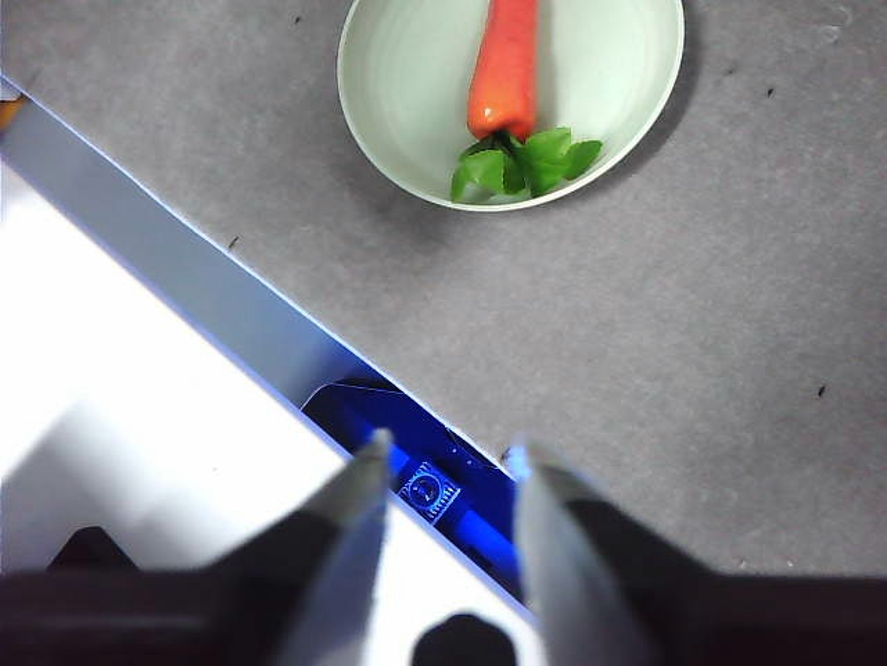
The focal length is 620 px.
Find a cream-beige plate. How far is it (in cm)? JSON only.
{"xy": [607, 63], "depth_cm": 36.6}
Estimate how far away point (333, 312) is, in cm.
37.6
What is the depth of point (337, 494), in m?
0.099
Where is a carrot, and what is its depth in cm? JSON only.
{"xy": [503, 83], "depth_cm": 33.8}
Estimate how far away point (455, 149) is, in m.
0.380
